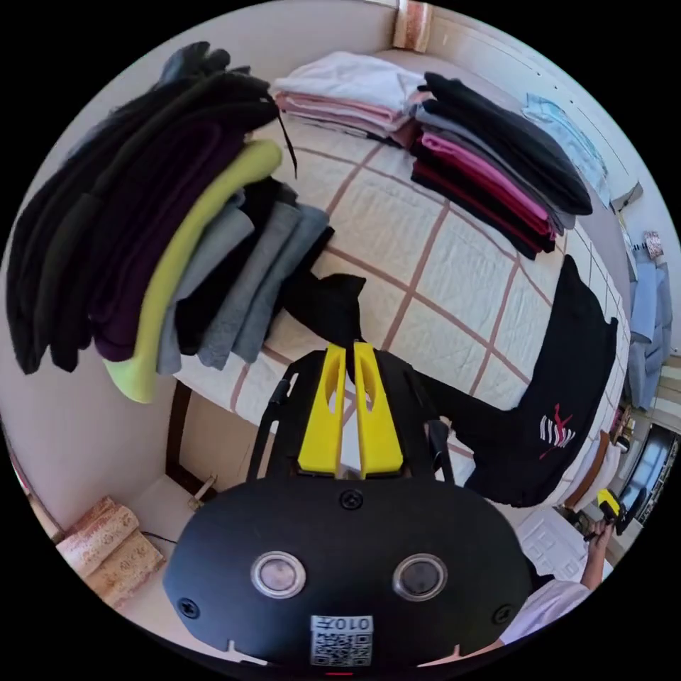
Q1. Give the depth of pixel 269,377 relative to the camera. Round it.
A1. Approximately 12in.

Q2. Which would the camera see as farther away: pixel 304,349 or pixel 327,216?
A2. Pixel 304,349.

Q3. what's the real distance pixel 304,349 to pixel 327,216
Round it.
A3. Approximately 8in.

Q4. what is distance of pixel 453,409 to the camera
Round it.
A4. Approximately 11in.

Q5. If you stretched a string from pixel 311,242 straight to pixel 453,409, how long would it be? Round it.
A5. Approximately 13in.

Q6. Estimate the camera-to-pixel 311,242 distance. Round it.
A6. Approximately 10in.

